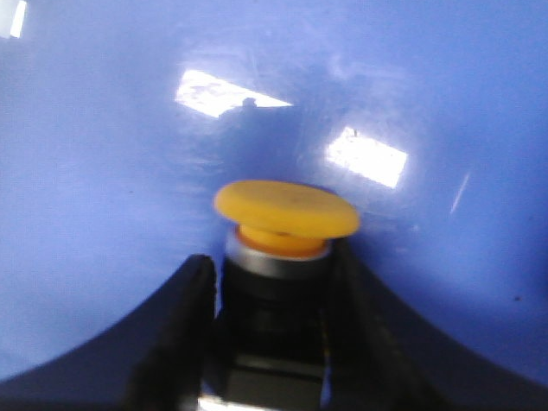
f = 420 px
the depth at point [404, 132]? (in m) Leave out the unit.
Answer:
0.128
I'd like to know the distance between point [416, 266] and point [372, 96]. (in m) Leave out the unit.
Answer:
0.054
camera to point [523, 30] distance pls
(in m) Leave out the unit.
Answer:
0.121
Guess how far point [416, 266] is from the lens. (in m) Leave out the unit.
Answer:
0.134
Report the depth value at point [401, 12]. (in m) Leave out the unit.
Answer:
0.122
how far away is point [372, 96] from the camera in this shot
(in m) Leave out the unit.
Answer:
0.126
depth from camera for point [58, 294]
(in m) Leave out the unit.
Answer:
0.141
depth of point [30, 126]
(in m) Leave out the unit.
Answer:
0.132
